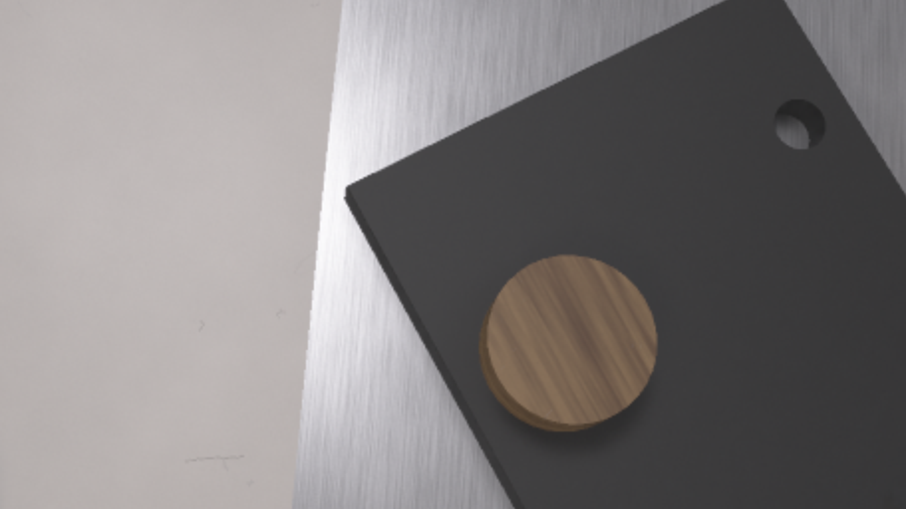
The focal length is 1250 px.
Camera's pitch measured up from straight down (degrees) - 17 degrees
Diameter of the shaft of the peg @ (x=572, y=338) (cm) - 5 centimetres
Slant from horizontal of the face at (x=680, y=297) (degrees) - 0 degrees
